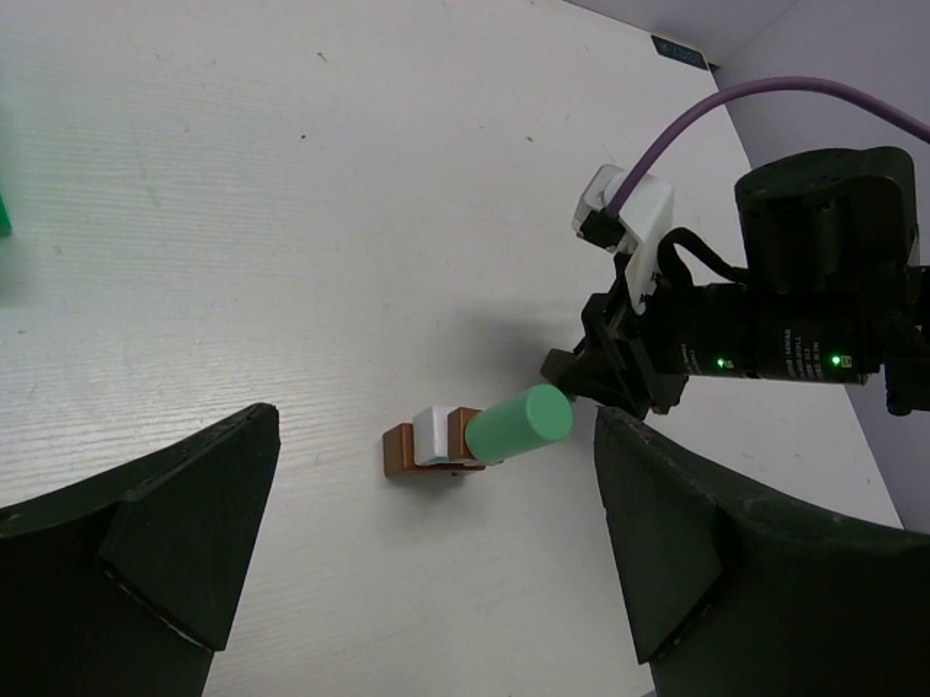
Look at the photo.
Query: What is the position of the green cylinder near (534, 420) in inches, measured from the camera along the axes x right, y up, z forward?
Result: [1.5, -1.3, 10.8]
